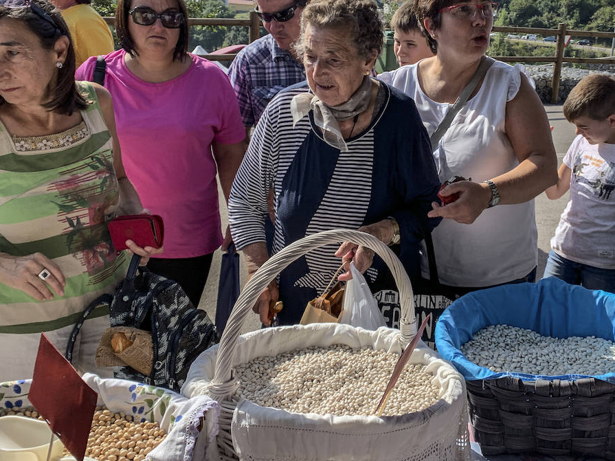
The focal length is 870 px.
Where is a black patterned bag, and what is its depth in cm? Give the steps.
Pixel: (157, 319)
Edge pixels: (117, 289), (192, 359)
Apparent span = sqrt((192 - 117)**2 + (359 - 289)**2) = 103 px
True span ~ 20.9 cm
Distance = focal length * true span / apparent span = 870 * 20.9 / 103 = 176.5 cm
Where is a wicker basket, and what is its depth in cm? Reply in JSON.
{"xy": [552, 397], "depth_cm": 145.1}
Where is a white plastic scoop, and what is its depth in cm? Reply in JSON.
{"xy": [22, 451], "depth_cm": 125.9}
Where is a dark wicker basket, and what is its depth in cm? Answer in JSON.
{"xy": [557, 416], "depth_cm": 146.8}
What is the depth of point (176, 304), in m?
1.783
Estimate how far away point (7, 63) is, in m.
1.734
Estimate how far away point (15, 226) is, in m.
1.745
